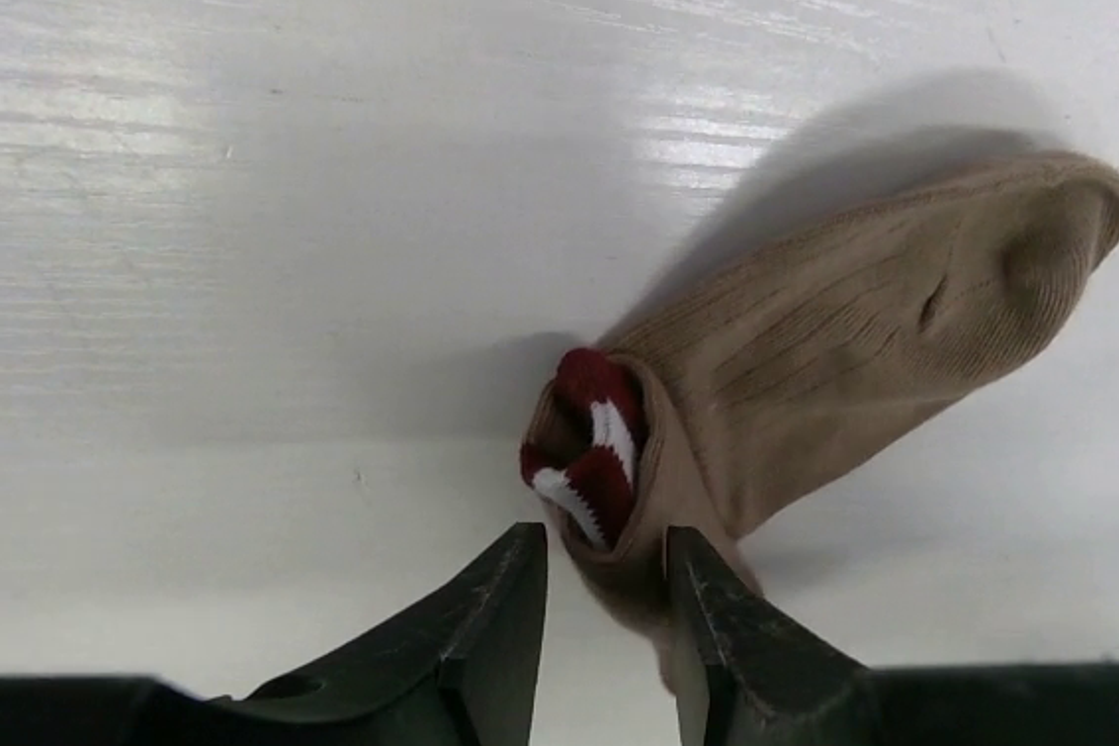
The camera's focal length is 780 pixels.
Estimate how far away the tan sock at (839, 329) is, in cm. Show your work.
True size ≈ 12.0 cm
Edge pixels: (571, 553), (1052, 154)
Size in the image = sqrt((1052 - 571)^2 + (553 - 154)^2) = 625 px
Depth = focal length * true size / size in the image = 780 * 12.0 / 625 = 15.0 cm
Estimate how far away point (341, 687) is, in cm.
7.4
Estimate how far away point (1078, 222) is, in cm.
15.5
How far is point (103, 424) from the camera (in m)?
0.138
